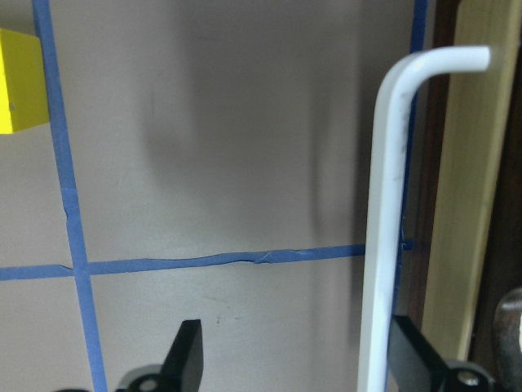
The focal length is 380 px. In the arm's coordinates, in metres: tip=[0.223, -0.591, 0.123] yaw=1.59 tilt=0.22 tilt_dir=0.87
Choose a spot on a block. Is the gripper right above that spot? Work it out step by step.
Block: pixel (24, 110)
Going straight down, the gripper lands at: (251, 231)
Gap right in the picture ≈ -0.128 m
Gap up in the picture ≈ 0.092 m
Picture right, in the arm's axes = (cos(yaw), sin(yaw)) = (cos(1.59), sin(1.59)) = (-0.019, 1.000)
Picture up, in the arm's axes = (-sin(yaw), cos(yaw)) = (-1.000, -0.019)
Move = gap right · picture right + gap up · picture up = -0.128 · (-0.019, 1.000) + 0.092 · (-1.000, -0.019) = (-0.090, -0.130) m
New position = tip + move = (0.223, -0.591) + (-0.090, -0.130) = (0.133, -0.721) m
Length of the move = √((-0.090)² + (-0.130)²) = 0.158 m
Lined up (within 0.02 m)? 0.158 ≥ 0.02, so no
